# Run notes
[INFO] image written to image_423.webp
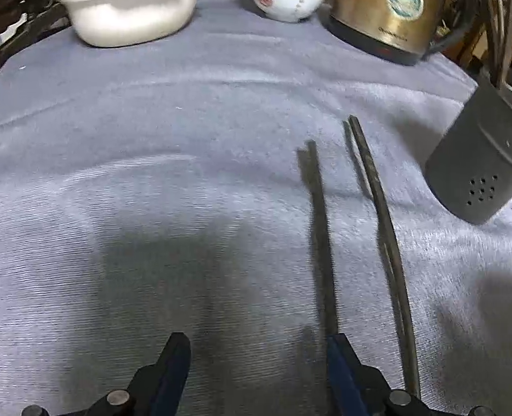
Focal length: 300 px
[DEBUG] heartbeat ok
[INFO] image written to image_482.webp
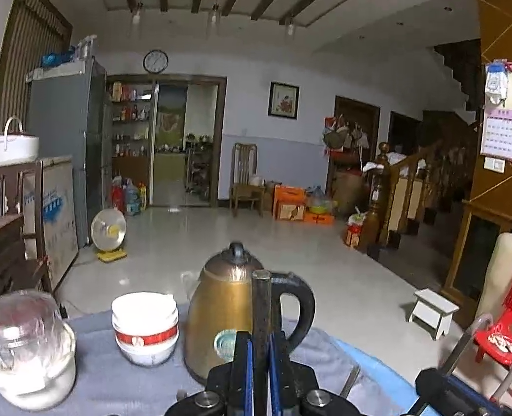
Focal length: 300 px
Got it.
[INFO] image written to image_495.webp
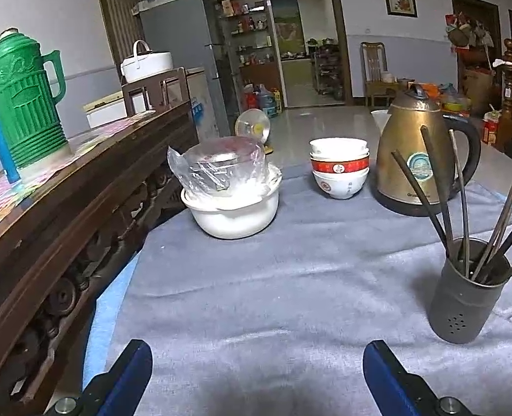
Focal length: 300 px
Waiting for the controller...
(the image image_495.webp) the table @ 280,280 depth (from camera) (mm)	425
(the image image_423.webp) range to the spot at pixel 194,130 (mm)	209
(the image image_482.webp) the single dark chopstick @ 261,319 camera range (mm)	105
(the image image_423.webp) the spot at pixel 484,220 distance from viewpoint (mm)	195
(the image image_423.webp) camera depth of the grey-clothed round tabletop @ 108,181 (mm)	171
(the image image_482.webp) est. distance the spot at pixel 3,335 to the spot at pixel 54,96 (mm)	2711
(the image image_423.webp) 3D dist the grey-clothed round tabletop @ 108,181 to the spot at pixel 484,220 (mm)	277
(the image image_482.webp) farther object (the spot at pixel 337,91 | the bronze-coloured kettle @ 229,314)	spot at pixel 337,91
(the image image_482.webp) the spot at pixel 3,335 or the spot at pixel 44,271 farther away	spot at pixel 44,271
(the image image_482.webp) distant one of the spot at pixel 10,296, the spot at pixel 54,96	spot at pixel 54,96
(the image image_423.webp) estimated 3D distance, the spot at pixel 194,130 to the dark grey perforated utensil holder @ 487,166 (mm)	207
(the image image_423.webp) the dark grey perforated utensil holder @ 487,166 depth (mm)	163
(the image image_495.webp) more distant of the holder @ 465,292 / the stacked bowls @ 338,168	stacked bowls
